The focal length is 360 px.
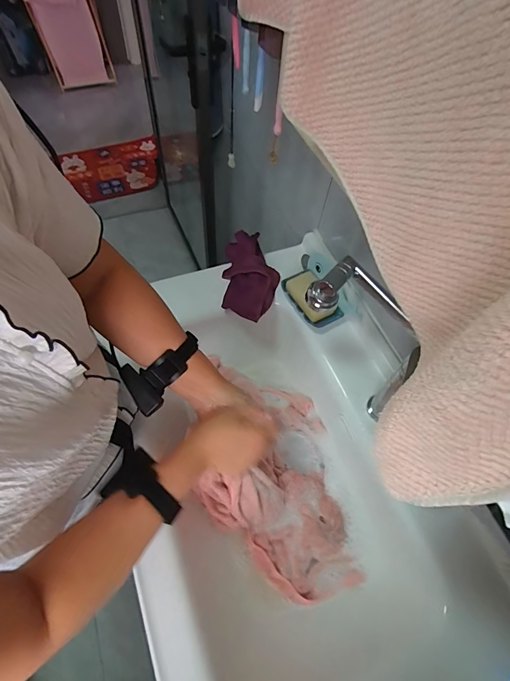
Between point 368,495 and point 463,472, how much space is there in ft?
1.41

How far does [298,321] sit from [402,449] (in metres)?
0.46

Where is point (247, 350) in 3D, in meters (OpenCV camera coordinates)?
(-0.016, 0.022, 0.765)

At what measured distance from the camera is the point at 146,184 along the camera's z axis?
1.94m

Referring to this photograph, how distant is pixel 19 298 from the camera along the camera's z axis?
0.819ft

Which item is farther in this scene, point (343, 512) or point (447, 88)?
point (343, 512)

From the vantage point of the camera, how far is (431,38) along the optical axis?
9.66 inches

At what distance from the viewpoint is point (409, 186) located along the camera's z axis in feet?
0.97

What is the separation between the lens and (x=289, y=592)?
58.6 cm

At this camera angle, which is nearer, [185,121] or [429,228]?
[429,228]

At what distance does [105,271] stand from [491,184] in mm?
390

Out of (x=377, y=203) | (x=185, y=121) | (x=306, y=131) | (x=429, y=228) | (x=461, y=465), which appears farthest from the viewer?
(x=185, y=121)

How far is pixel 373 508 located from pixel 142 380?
1.448 ft

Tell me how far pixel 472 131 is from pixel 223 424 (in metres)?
0.36

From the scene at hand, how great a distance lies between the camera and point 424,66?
0.26 meters

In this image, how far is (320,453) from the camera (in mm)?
690

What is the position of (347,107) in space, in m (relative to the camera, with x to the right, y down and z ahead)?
(0.086, -0.216, 0.337)

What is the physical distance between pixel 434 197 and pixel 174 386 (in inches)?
14.21

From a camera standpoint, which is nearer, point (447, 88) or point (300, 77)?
point (447, 88)

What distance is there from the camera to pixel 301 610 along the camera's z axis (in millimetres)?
565

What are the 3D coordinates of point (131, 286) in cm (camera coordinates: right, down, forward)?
(-15.1, -6.6, 44.3)

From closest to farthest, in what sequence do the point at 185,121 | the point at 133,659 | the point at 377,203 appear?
the point at 377,203
the point at 133,659
the point at 185,121

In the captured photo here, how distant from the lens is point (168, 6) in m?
0.92
